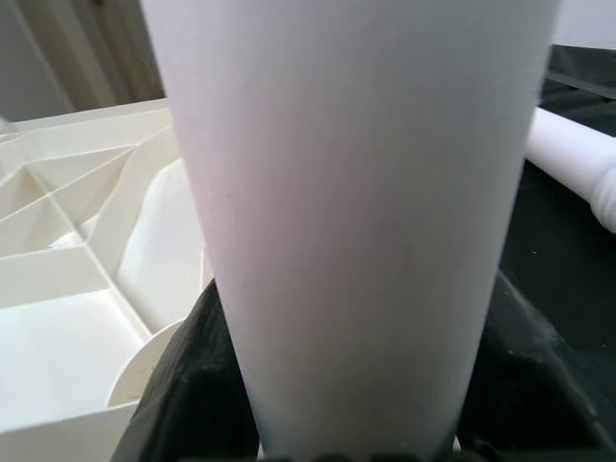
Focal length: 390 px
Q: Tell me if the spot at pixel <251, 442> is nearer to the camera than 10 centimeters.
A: yep
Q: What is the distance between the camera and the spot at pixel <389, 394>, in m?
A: approx. 0.054 meters
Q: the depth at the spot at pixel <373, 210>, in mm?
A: approx. 48 millimeters
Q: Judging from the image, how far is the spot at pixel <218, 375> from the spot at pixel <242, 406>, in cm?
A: approx. 0.9 centimeters
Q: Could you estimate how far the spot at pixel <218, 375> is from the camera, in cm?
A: approx. 5.8 centimeters
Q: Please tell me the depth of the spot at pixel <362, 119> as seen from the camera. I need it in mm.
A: approx. 43 millimeters
